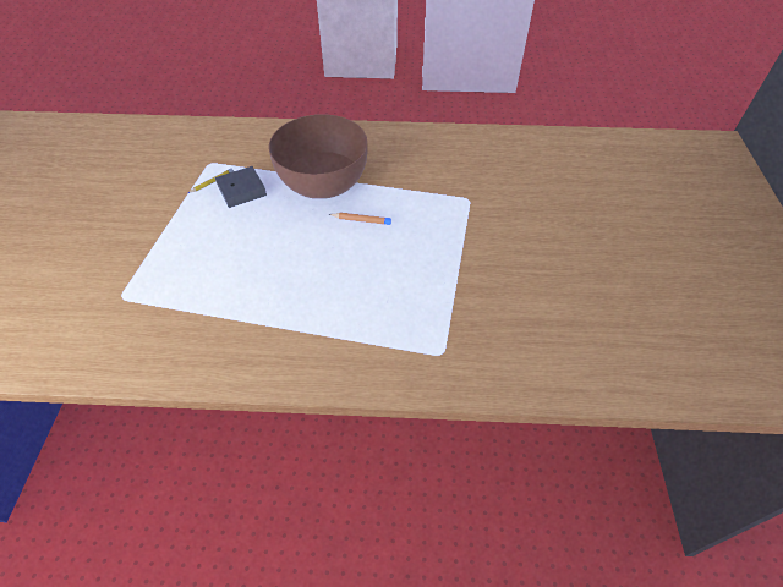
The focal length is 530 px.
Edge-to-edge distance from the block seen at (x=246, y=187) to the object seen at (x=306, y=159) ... 0.04 meters
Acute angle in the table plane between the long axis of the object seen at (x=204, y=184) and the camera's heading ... 47°
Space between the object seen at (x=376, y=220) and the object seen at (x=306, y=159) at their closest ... 0.04 meters
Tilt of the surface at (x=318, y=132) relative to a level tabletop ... 77°
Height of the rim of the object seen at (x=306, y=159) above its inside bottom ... 0.08 meters
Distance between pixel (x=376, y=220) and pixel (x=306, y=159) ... 0.26 meters
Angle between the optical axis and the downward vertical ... 38°
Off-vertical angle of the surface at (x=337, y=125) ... 5°
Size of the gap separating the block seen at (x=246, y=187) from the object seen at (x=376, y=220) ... 0.15 meters
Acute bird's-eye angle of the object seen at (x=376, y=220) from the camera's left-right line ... 9°
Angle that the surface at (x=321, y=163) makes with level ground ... 0°
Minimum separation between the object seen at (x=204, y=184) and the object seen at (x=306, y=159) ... 0.10 meters
